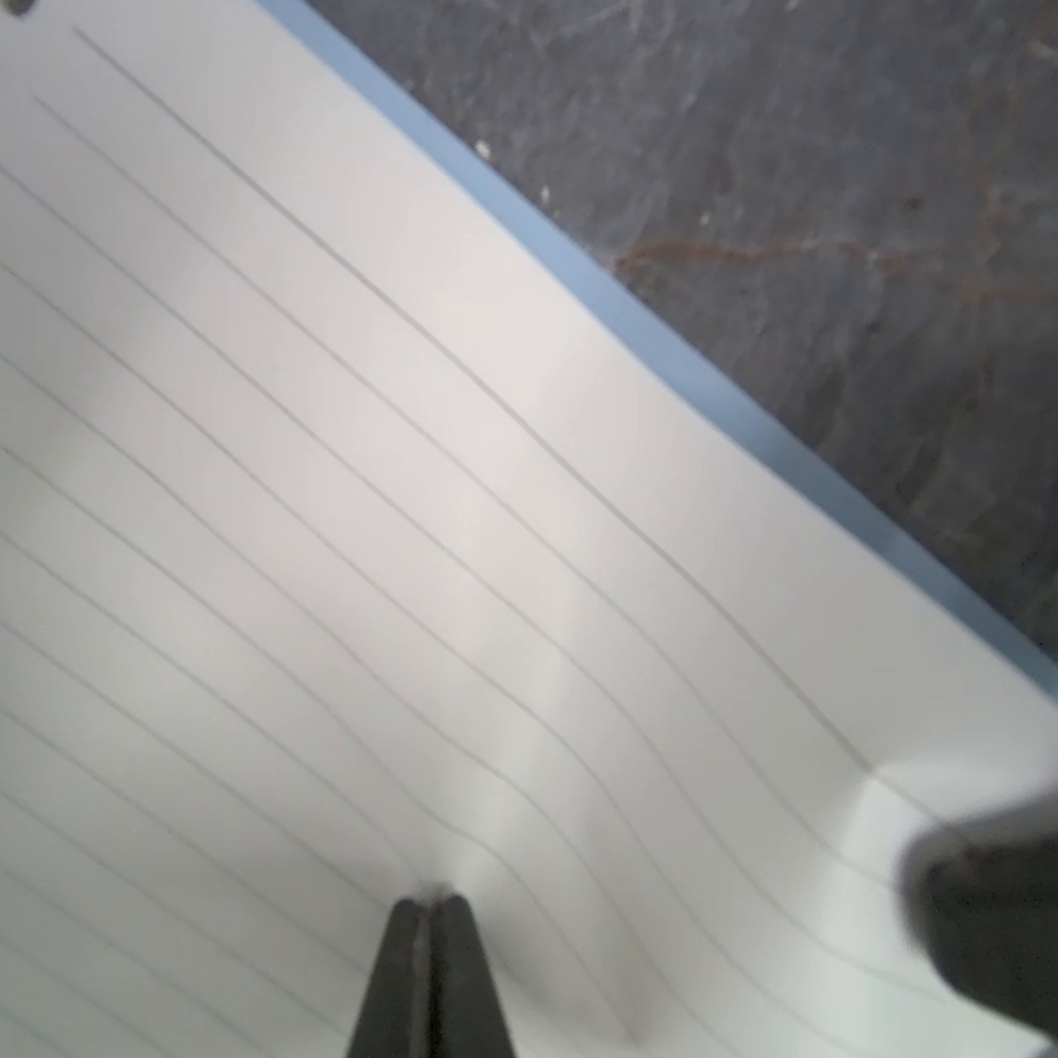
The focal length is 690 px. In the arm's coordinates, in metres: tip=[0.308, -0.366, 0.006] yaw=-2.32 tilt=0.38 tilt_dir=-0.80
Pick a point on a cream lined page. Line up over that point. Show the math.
Cream lined page: pixel (202, 550)
Spot straight below the gripper: (434, 922)
Offset right in the picture: about -0.029 m
Offset up in the picture: about 0.049 m
Picture right, in the arm's axes = (cos(yaw), sin(yaw)) = (cos(-2.32), sin(-2.32)) = (-0.681, -0.732)
Picture up, in the arm's axes = (-sin(yaw), cos(yaw)) = (0.732, -0.681)
Move = offset right * picture right + offset up * picture up = -0.029 * (-0.681, -0.732) + 0.049 * (0.732, -0.681) = (0.056, -0.012) m
Goal = tip + move = (0.308, -0.366) + (0.056, -0.012) = (0.364, -0.378) m
Length of the move = sqrt(0.056^2 + (-0.012)^2) = 0.057 m
Already lined up (within 0.02 m)? 0.057 >= 0.02, so no
